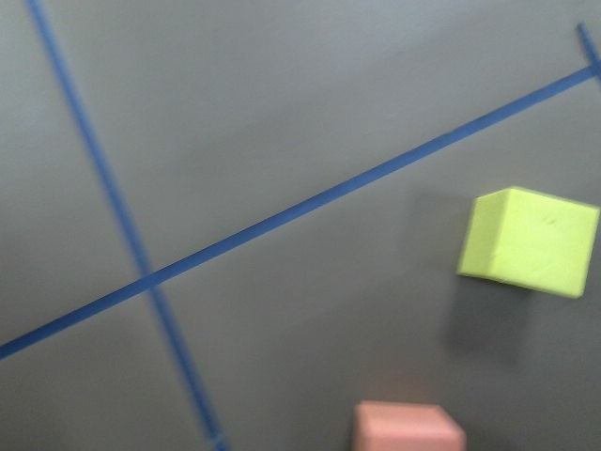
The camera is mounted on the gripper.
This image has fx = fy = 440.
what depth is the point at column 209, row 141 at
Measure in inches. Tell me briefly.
It's about 13.8 inches away.
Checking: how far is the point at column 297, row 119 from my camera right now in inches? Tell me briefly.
That's 13.9 inches.
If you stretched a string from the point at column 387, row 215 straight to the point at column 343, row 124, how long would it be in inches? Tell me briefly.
It's about 3.2 inches.
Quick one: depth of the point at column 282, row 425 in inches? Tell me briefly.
13.3 inches or so.
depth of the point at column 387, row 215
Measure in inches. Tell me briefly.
Roughly 13.7 inches from the viewpoint.
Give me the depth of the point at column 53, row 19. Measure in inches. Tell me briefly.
Roughly 14.2 inches.
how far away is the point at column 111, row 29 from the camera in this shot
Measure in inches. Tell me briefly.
Estimated at 14.1 inches.
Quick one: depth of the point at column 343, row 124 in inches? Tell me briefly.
The camera is 13.9 inches from the point at column 343, row 124.
